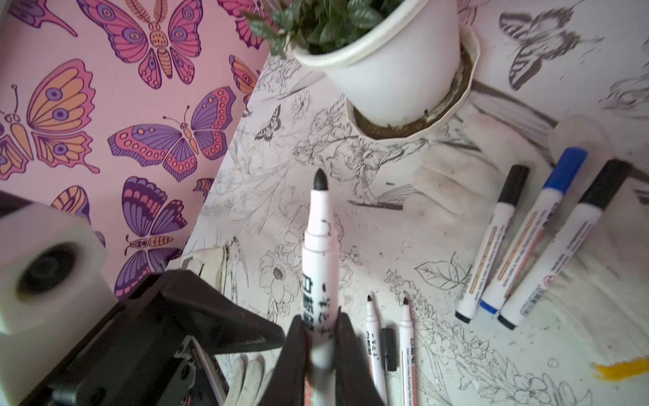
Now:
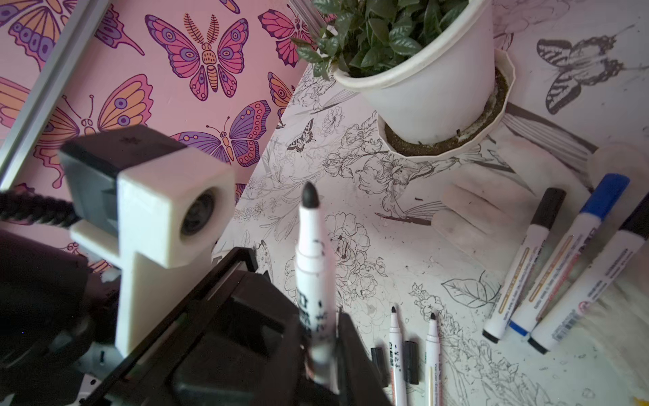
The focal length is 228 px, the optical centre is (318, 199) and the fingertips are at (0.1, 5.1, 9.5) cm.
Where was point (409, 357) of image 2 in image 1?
[386, 344]
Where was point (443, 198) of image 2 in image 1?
[413, 181]
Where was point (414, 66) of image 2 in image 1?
[376, 39]
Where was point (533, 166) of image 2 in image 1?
[499, 144]
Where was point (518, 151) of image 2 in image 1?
[484, 129]
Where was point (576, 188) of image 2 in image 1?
[539, 164]
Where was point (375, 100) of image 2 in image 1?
[339, 80]
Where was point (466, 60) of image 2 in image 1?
[429, 33]
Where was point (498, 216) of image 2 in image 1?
[467, 196]
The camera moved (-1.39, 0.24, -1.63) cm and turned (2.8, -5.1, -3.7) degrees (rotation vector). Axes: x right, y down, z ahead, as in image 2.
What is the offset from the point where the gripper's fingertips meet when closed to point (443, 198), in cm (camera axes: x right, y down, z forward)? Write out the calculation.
Same point in image 1: (413, 181)
Lens distortion: small
Without the rotation = (413, 181) rotated by (-2.8, 5.1, 3.7) degrees = (438, 199)
Parallax in x = 438 - 443 = -5 px, too small to triangulate
Depth ≈ 26.6 cm
Right of the camera = (x - centre x) * depth / focal length = (443 - 318) * 26.6 / 228 = 14.6 cm
Down from the camera = (y - centre y) * depth / focal length = (198 - 199) * 26.6 / 228 = -0.1 cm
Offset = (right, down, depth) - fingertips = (14.6, -0.1, 26.6) - (0.1, 5.1, 9.5) = (14.5, -5.2, 17.1) cm
If I closed now, would that point be between the fingertips? no
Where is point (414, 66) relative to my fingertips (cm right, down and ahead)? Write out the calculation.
Same point in image 1: (376, 39)
Lens distortion: small, but non-square pixels can throw off triangulation
Depth ≈ 19.0 cm
Right of the camera ≈ 8.0 cm
Down from the camera ≈ -10.3 cm
Offset = (right, down, depth) - fingertips = (8.0, -10.3, 19.0) - (0.1, 5.1, 9.5) = (7.9, -15.4, 9.5) cm
If I closed now, would that point be between the fingertips? no
